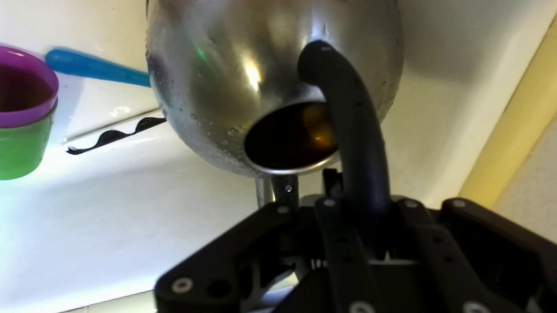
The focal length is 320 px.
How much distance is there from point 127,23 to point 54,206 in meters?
0.20

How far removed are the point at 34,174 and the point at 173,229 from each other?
159 millimetres

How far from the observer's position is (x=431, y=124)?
0.26 metres

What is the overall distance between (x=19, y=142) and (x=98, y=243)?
0.11 meters

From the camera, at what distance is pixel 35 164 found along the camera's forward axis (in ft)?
0.99

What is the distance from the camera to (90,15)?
262 millimetres

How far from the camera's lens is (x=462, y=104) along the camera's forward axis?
0.23 meters

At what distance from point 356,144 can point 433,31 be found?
0.15m

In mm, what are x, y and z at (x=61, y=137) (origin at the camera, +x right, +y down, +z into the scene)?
(-223, -21, 325)

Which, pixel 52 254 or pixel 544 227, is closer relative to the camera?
pixel 544 227

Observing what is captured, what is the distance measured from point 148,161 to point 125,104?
0.07 metres

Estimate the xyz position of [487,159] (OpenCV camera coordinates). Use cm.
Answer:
(16.1, 0.2, 24.9)

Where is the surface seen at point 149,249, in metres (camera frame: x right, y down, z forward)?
(-0.124, 0.087, 0.302)

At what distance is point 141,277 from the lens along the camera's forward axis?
28.9cm

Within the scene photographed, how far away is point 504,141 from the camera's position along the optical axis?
232 mm

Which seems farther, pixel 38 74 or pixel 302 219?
pixel 38 74

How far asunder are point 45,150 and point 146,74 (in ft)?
0.43

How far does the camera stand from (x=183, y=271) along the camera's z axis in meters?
0.09

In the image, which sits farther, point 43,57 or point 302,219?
point 43,57

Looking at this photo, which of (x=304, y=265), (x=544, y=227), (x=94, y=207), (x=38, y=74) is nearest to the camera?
(x=304, y=265)

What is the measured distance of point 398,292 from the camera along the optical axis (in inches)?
3.33

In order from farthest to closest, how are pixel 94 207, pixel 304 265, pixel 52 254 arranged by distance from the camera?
pixel 94 207
pixel 52 254
pixel 304 265

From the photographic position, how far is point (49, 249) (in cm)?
30.2
